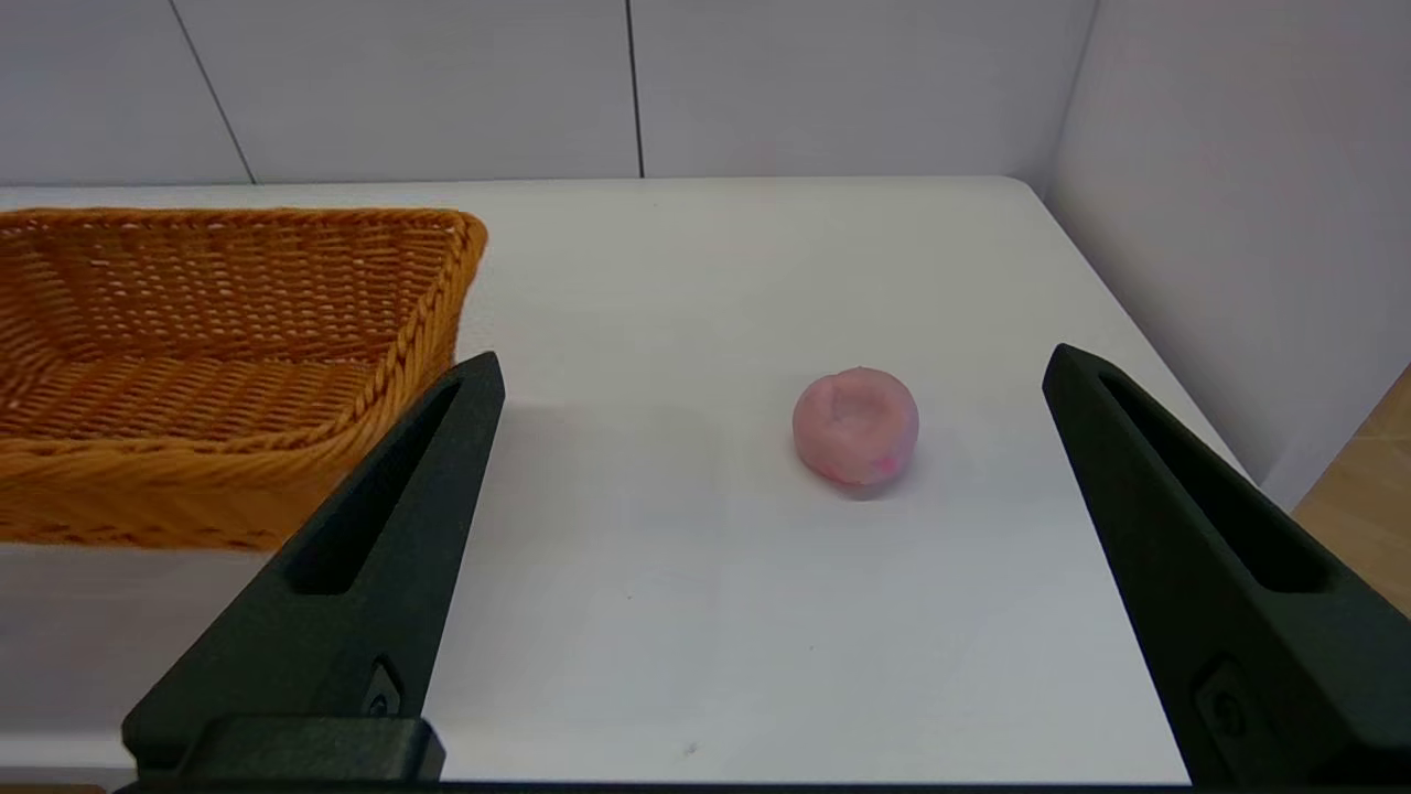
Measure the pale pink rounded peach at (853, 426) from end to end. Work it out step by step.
Physical size ≈ 5.9 cm
Endpoints: (793, 426), (918, 426)
Apparent size = 918 − 793 = 125 px
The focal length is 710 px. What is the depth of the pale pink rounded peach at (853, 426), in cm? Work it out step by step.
Depth = focal length × physical size / apparent size = 710 × 5.9 / 125 = 33.5 cm
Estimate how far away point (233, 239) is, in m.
0.364
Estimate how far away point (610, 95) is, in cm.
60.4
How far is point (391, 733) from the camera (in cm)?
6.2
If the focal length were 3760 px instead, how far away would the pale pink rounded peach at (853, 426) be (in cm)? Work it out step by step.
Depth = focal length × physical size / apparent size = 3760 × 5.9 / 125 = 177.5 cm
